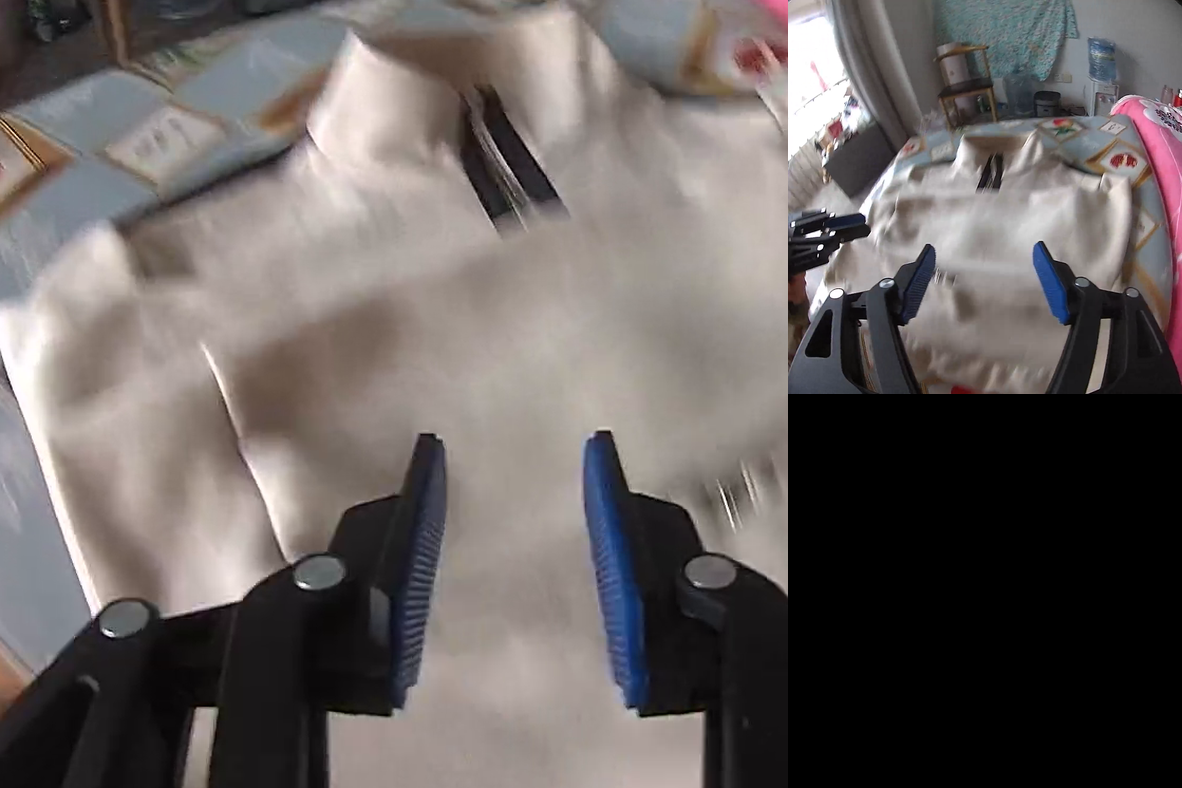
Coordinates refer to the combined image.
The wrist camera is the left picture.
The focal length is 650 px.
> What distance is there between the spot at pixel <394, 541> and the spot at pixel <213, 547>? (Unit: centimetres) Digits only.
12.6
> What's the depth of the spot at pixel <80, 328> in this frame? (Unit: centimetres) Digits only.
23.8
> Which sits in front relative to the camera, the spot at pixel <482, 99> or the spot at pixel <213, 547>?
spot at pixel <213, 547>
> In this photo, does the spot at pixel <6, 325> lie less than 30 cm from the point the shot was taken from? Reply YES or NO.
YES
> how far is the spot at pixel <6, 325> from the spot at pixel <482, 99> in real life
(Unit: centimetres) Digits only.
26.6
